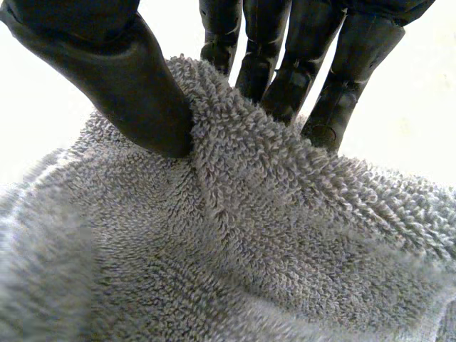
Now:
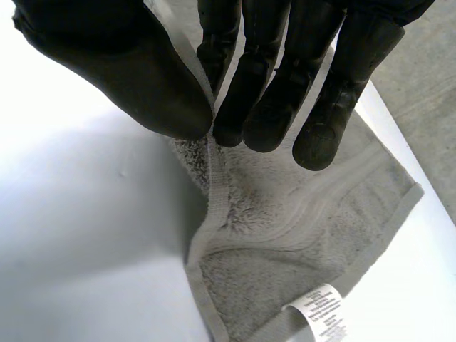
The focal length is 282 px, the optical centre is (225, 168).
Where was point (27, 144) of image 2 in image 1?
out of view
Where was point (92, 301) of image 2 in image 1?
out of view
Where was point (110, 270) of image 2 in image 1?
out of view
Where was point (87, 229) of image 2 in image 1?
out of view
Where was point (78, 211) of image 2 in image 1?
out of view
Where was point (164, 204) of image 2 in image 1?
out of view
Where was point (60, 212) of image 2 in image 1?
out of view
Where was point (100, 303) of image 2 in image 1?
out of view
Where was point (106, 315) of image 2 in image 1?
out of view
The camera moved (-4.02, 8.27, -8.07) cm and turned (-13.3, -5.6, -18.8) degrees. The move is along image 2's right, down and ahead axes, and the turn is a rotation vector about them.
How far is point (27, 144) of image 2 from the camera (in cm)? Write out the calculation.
Same point in image 1: out of view, so can't triangulate
Depth ≈ 13.3 cm
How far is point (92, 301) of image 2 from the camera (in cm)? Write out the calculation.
Same point in image 1: out of view, so can't triangulate
Depth ≈ 12.0 cm
